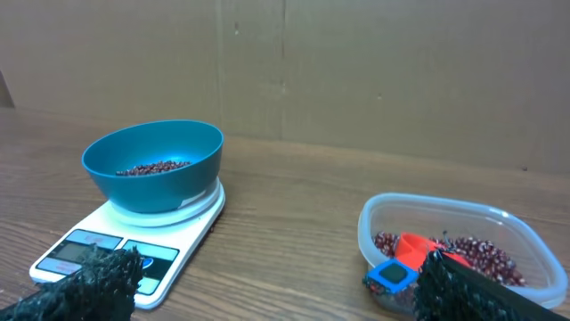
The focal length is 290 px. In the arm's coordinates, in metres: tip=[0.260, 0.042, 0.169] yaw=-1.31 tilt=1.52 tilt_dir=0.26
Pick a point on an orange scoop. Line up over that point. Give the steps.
Orange scoop: pixel (414, 251)
Going straight down, the gripper lands: below the picture
Offset right in the picture ≈ 0.122 m
Offset up in the picture ≈ 0.128 m
Picture right, in the arm's axes = (cos(yaw), sin(yaw)) = (cos(-1.31), sin(-1.31)) = (0.258, -0.966)
Picture up, in the arm's axes = (-sin(yaw), cos(yaw)) = (0.966, 0.258)
Move = offset right × picture right + offset up × picture up = 0.122 × (0.258, -0.966) + 0.128 × (0.966, 0.258) = (0.155, -0.085) m
New position = tip + move = (0.260, 0.042) + (0.155, -0.085) = (0.415, -0.043) m
Length of the move = √(0.155² + (-0.085)²) = 0.177 m
Lined up already (within 0.02 m)? 0.177 ≥ 0.02, so no
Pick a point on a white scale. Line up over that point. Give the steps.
White scale: pixel (166, 234)
Going straight down, the gripper lands: below the picture
Offset right in the picture ≈ -0.133 m
Offset up in the picture ≈ 0.185 m
Picture right, in the arm's axes = (cos(yaw), sin(yaw)) = (cos(-1.31), sin(-1.31)) = (0.258, -0.966)
Picture up, in the arm's axes = (-sin(yaw), cos(yaw)) = (0.966, 0.258)
Move = offset right × picture right + offset up × picture up = -0.133 × (0.258, -0.966) + 0.185 × (0.966, 0.258) = (0.144, 0.176) m
New position = tip + move = (0.260, 0.042) + (0.144, 0.176) = (0.404, 0.218) m
Length of the move = √(0.144² + 0.176²) = 0.227 m
Lined up already (within 0.02 m)? 0.227 ≥ 0.02, so no
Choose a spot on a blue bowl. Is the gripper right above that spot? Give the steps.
Blue bowl: pixel (179, 141)
Going straight down, the gripper lands: below the picture
Offset right in the picture ≈ -0.161 m
Offset up in the picture ≈ 0.337 m
Picture right, in the arm's axes = (cos(yaw), sin(yaw)) = (cos(-1.31), sin(-1.31)) = (0.258, -0.966)
Picture up, in the arm's axes = (-sin(yaw), cos(yaw)) = (0.966, 0.258)
Move = offset right × picture right + offset up × picture up = -0.161 × (0.258, -0.966) + 0.337 × (0.966, 0.258) = (0.284, 0.242) m
New position = tip + move = (0.260, 0.042) + (0.284, 0.242) = (0.544, 0.284) m
Length of the move = √(0.284² + 0.242²) = 0.373 m
Lined up (within 0.02 m)? 0.373 ≥ 0.02, so no
